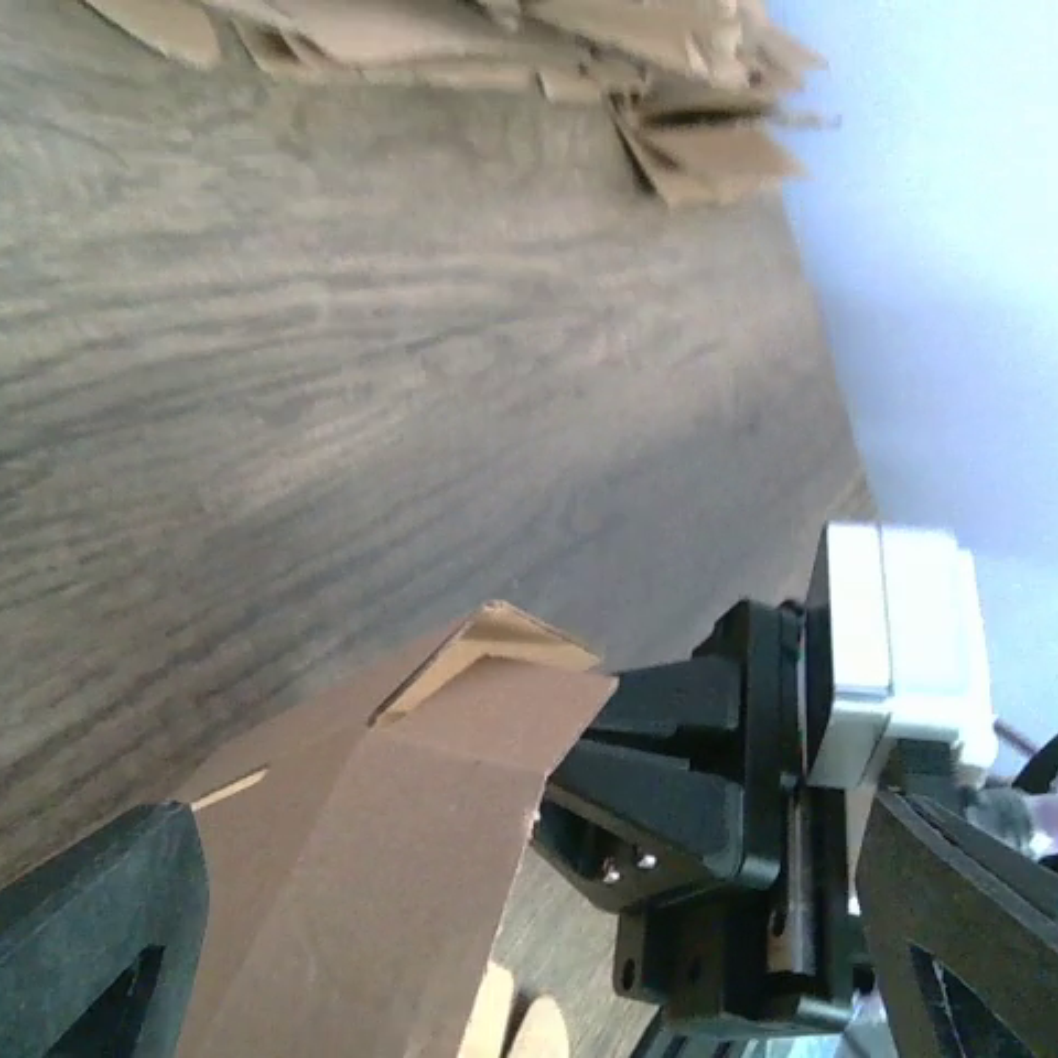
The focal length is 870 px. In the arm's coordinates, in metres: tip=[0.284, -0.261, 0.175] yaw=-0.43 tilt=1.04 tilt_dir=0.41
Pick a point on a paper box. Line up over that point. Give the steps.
Paper box: at (369, 816)
Going straight down, the gripper lands at: (378, 840)
Gap right in the image ≈ 0.001 m
Gap up in the image ≈ 0.003 m
Image right, in the arm's axes = (cos(yaw), sin(yaw)) = (cos(-0.43), sin(-0.43)) = (0.909, -0.417)
Image up, in the arm's axes = (-sin(yaw), cos(yaw)) = (0.417, 0.909)
Move = gap right · image right + gap up · image up = 0.001 · (0.909, -0.417) + 0.003 · (0.417, 0.909) = (0.002, 0.002) m
Target = tip + move = (0.284, -0.261) + (0.002, 0.002) = (0.286, -0.259) m
Distance to move = √(0.002² + 0.002²) = 0.003 m
Already lined up (within 0.02 m)? 0.003 < 0.02, so yes
